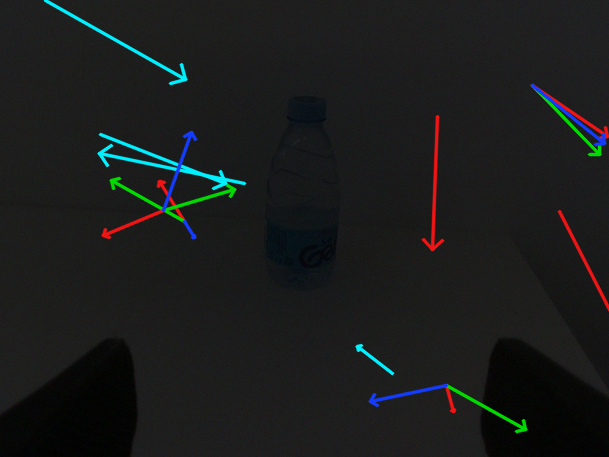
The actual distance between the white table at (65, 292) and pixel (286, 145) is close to 22.8 cm.
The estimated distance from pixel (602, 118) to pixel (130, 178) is 50.1 cm.
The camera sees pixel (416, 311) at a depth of 49.6 cm.
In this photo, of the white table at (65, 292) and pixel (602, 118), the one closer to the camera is the white table at (65, 292).
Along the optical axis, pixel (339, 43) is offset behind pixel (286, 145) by 8.7 cm.
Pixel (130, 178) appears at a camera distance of 63.3 cm.
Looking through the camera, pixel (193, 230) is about 61.7 cm away.
